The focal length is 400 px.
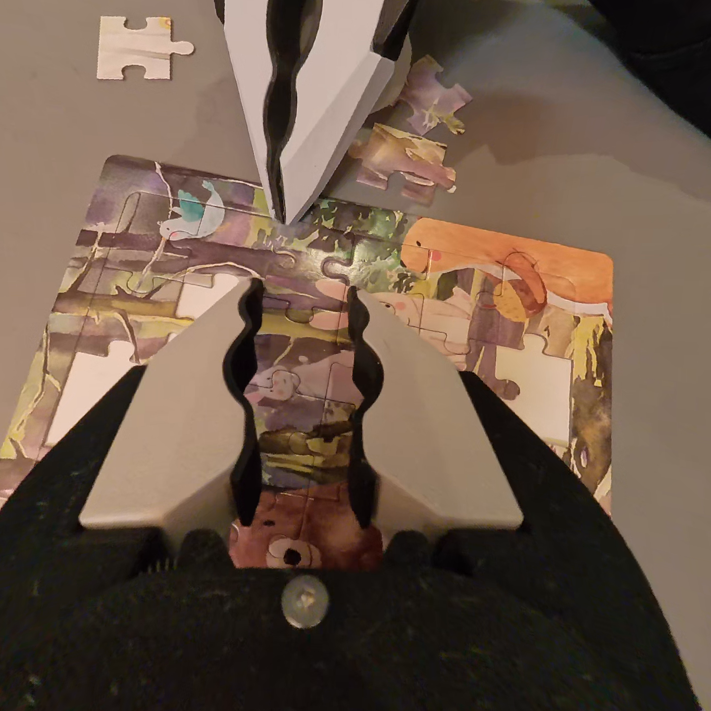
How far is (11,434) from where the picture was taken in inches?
5.06

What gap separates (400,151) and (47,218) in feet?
0.490

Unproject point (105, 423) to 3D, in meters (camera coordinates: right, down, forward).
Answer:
(-0.051, 0.013, 0.075)

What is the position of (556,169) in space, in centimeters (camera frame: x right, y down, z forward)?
(8.8, -8.5, 18.5)

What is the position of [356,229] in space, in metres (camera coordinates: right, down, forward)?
(-0.002, -0.054, 0.164)

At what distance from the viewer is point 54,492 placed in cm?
6.3

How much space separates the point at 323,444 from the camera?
5.78 inches

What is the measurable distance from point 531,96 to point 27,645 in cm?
24.5

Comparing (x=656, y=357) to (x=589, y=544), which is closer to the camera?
(x=589, y=544)

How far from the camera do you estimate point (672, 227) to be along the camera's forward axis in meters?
0.190

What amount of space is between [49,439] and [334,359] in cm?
10.5

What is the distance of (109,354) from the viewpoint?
13.8cm

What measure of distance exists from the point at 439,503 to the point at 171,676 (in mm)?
44

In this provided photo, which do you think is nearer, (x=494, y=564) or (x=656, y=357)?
(x=494, y=564)

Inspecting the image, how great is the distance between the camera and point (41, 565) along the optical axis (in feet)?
0.179

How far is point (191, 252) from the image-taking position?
150 mm

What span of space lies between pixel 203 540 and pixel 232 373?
0.044 meters

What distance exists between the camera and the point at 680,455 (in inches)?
6.77

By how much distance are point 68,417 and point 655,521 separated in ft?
0.712

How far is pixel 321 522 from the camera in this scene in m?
0.143
